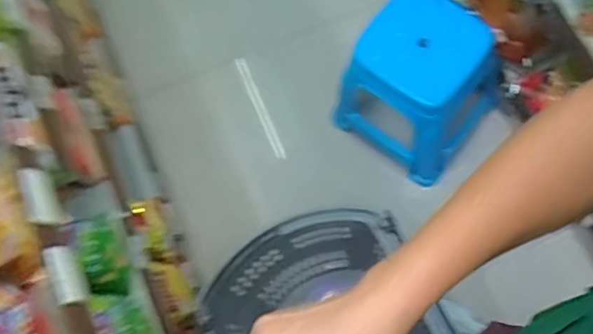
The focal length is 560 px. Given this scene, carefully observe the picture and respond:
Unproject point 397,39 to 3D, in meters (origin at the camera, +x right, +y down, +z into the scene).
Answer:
(0.224, -0.273, 1.225)

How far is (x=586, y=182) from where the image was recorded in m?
0.324

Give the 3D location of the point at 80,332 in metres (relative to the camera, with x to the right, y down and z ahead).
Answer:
(-0.243, 0.192, 0.682)

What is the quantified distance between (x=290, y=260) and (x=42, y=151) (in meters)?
0.526

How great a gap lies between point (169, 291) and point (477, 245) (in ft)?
2.897

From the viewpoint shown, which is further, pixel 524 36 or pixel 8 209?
pixel 524 36

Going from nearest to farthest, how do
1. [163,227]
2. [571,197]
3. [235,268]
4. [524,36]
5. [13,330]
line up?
[571,197]
[13,330]
[235,268]
[163,227]
[524,36]

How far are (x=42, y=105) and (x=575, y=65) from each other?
1.106m

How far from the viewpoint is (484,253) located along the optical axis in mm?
334

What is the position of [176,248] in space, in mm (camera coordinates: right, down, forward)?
(-251, 178, 1260)

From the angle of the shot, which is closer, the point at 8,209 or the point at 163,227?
the point at 8,209

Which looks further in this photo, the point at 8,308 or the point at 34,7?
the point at 34,7

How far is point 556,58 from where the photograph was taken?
1.278m

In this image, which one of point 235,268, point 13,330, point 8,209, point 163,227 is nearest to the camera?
point 13,330

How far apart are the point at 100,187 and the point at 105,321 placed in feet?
0.980

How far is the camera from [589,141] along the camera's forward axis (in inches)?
12.34

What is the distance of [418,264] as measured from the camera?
13.16 inches

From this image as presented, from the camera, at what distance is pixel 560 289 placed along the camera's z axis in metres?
1.197

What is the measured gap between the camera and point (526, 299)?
3.989ft

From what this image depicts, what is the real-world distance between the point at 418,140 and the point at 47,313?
0.895 metres

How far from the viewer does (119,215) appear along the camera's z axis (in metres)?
1.021

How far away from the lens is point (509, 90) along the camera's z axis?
1382mm

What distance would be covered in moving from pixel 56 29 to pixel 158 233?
1.398 feet
